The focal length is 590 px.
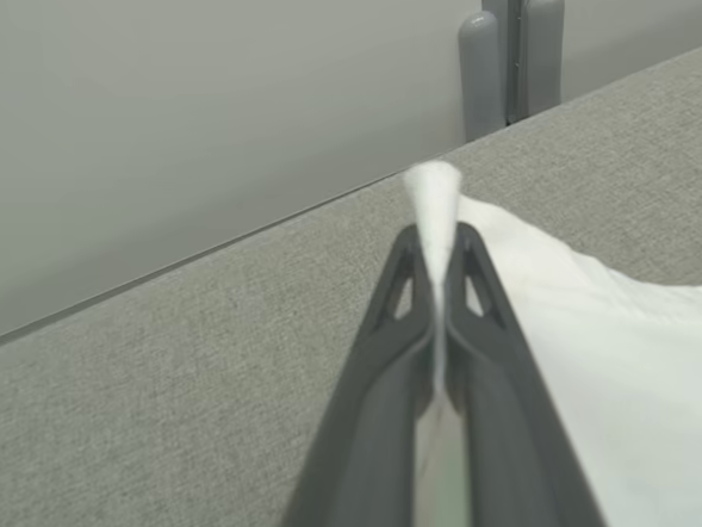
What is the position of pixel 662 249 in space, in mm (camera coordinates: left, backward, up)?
(-112, -195, 4)

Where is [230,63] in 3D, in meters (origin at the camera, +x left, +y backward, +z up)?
(0.092, -0.463, 0.155)

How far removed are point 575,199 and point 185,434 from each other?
16.3 cm

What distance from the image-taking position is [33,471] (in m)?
0.214

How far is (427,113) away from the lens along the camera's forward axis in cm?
56.2

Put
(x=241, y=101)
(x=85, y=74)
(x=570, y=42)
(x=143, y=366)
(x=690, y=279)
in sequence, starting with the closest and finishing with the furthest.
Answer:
1. (x=690, y=279)
2. (x=143, y=366)
3. (x=85, y=74)
4. (x=241, y=101)
5. (x=570, y=42)

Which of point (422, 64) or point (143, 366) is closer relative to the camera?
point (143, 366)

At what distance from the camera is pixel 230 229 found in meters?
0.603

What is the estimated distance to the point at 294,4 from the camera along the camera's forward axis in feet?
1.435

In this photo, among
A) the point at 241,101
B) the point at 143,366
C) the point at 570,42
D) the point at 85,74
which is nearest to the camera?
the point at 143,366

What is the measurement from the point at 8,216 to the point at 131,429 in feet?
1.241

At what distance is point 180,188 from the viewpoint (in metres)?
0.548

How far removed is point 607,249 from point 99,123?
1.333 ft

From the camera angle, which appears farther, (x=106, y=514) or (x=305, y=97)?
(x=305, y=97)

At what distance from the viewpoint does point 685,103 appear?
24.3 cm

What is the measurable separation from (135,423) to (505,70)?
0.463m

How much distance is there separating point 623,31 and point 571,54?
6.3cm

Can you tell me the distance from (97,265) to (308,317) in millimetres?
429

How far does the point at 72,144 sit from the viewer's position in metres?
0.481

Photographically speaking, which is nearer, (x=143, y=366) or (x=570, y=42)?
(x=143, y=366)

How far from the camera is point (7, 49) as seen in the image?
410 mm

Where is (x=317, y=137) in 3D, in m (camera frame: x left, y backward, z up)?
(0.029, -0.546, 0.116)

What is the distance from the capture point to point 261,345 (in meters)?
0.219
